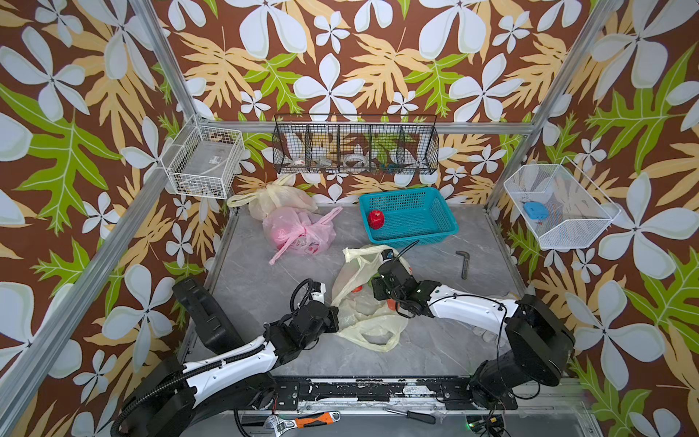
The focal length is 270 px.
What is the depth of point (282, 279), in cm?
101.1
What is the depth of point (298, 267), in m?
1.039
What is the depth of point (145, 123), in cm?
71.4
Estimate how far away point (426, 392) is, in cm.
76.9
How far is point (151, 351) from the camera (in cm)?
73.5
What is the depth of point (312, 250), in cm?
103.7
